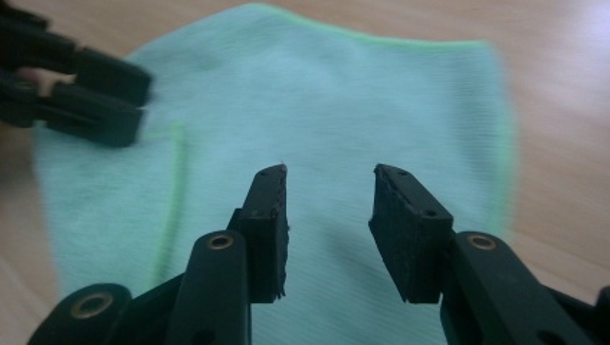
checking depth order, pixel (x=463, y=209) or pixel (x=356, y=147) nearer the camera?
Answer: pixel (x=463, y=209)
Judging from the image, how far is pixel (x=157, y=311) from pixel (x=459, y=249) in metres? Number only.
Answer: 0.064
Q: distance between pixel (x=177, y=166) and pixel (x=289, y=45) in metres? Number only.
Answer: 0.117
